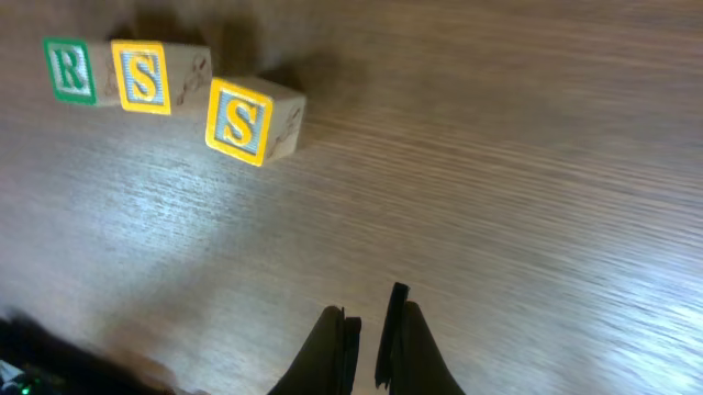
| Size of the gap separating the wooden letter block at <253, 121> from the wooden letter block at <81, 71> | 5.9 centimetres |
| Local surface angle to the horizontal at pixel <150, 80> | 1° |
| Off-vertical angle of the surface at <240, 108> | 87° |
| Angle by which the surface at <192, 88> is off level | 90° |
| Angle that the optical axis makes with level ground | 64° |
